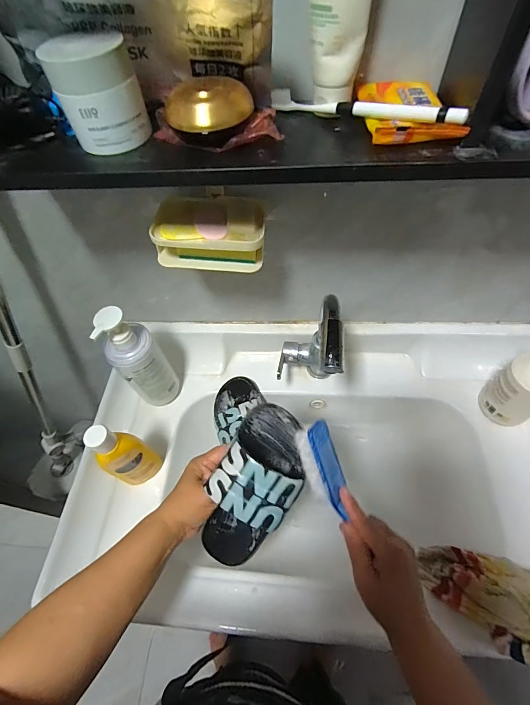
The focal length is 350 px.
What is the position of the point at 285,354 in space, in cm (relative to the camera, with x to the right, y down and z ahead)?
(3.7, 0.3, 64.2)

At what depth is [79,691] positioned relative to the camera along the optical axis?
1.053 feet

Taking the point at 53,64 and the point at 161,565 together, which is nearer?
the point at 53,64

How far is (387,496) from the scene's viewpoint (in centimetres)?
66.2

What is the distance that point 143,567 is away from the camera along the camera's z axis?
37.4 cm

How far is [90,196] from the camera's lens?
48.2cm

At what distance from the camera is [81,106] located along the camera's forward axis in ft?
0.94

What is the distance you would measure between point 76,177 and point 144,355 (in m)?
0.28

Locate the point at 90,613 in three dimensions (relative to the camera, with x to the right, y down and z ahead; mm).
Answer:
(-165, 246, 330)

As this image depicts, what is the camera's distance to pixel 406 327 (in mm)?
660

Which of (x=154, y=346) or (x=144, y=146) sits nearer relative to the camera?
(x=144, y=146)

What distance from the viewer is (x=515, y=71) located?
0.825 feet

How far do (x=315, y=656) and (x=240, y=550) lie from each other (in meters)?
0.83

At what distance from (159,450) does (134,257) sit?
343 mm

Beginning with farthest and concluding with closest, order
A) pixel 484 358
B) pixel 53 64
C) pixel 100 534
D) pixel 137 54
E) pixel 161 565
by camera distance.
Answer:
pixel 484 358 > pixel 100 534 > pixel 161 565 > pixel 137 54 > pixel 53 64

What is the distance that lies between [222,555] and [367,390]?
38.7 cm

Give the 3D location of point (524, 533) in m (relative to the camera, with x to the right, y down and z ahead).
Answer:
(0.413, 0.288, 0.557)

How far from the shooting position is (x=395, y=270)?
58.2cm

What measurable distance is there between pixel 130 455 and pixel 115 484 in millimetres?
124

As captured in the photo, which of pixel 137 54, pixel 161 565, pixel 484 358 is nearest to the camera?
pixel 137 54

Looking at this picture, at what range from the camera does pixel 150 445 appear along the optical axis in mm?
636

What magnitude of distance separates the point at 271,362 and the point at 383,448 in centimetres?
27.8

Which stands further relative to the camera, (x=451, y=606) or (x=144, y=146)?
(x=451, y=606)
